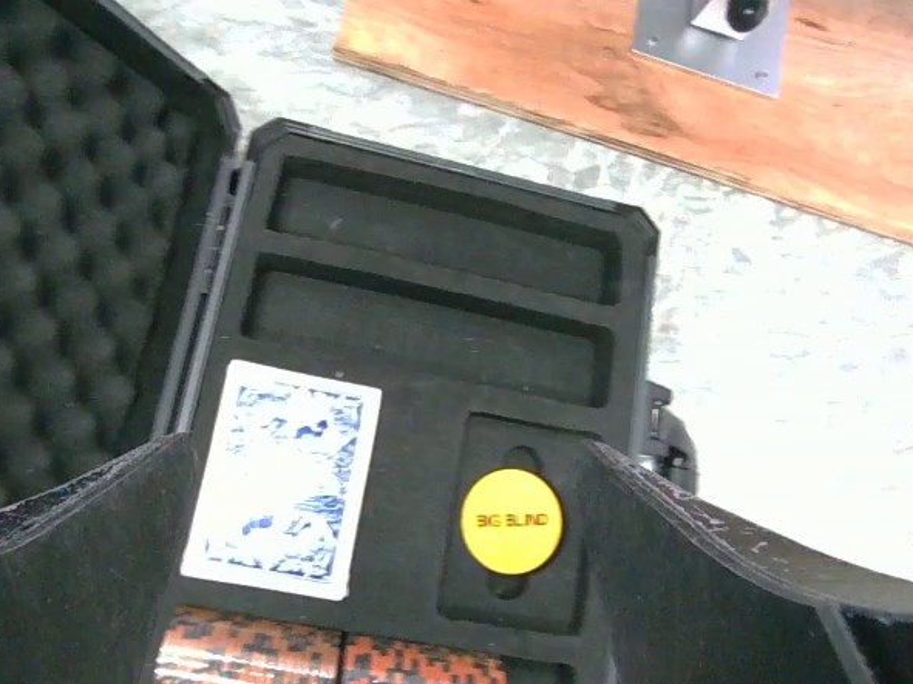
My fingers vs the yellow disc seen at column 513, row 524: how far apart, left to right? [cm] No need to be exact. right: 5cm
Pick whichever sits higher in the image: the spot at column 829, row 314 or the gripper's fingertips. the spot at column 829, row 314
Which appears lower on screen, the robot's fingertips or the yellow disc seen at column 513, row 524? the yellow disc seen at column 513, row 524
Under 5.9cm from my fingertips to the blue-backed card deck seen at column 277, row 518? nope
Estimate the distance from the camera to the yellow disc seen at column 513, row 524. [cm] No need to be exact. roughly 31cm
